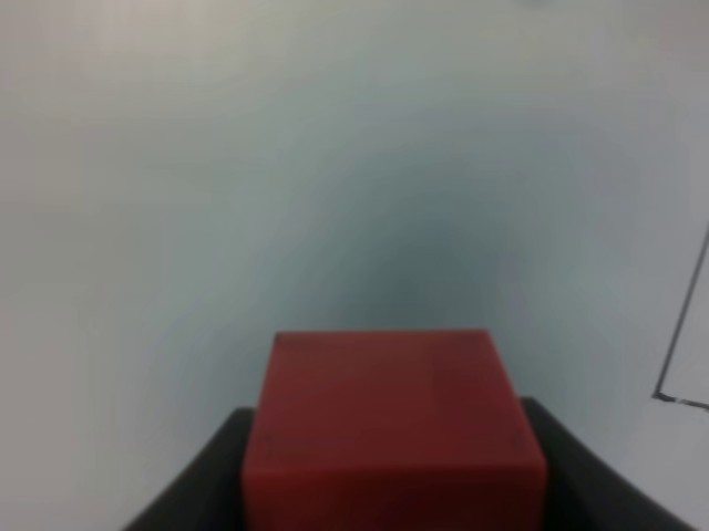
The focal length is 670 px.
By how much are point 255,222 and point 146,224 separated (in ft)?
0.130

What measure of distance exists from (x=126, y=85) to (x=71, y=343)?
9.9cm

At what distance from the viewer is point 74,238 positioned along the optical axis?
249mm

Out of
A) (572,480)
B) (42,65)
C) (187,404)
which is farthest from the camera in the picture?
(187,404)

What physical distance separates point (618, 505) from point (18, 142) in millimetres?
222

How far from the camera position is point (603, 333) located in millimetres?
288

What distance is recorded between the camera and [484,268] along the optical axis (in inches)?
10.76

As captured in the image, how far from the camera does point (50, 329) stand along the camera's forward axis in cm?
25.7

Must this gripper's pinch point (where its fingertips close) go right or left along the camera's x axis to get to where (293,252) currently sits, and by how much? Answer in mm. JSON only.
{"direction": "left", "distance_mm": 27}

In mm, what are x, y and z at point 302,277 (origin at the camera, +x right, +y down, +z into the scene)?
(-21, 4, 264)

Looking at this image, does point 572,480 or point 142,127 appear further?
point 142,127

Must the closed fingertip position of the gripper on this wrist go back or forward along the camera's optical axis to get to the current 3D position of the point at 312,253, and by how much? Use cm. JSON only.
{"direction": "forward", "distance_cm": 14.2}

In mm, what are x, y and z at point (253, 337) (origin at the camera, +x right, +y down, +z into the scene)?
(-41, 28, 268)

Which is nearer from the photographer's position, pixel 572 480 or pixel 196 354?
pixel 572 480

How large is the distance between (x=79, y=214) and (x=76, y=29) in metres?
0.064

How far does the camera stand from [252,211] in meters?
0.255

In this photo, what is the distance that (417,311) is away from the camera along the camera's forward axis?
0.274m

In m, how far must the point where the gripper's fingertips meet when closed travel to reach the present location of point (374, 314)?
0.153

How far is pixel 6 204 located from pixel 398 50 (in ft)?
0.496

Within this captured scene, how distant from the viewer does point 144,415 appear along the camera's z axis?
10.69 inches

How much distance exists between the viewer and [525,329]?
283mm

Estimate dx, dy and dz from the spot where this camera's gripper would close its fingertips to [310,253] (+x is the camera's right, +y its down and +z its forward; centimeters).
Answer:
(-2.0, -3.5, 14.2)

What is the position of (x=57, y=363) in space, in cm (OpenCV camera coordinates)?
(-11.5, 3.7, 26.1)

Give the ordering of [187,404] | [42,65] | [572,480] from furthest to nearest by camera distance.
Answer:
[187,404] → [42,65] → [572,480]

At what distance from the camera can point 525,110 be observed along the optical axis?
0.259 meters

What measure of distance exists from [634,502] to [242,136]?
7.43 inches
